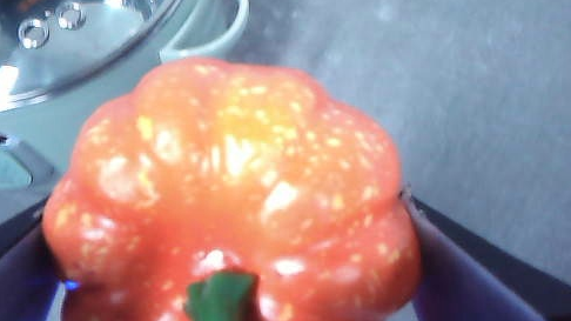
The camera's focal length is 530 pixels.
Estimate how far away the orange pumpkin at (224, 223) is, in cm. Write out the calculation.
Real size ≈ 6.6 cm
Edges: (44, 223), (410, 223)
Apparent size = 410 - 44 = 366 px
Distance = focal length · real size / apparent size = 530 · 6.6 / 366 = 9.6 cm
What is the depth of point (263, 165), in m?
0.089
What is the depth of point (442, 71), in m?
0.425
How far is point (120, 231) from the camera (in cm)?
9.0
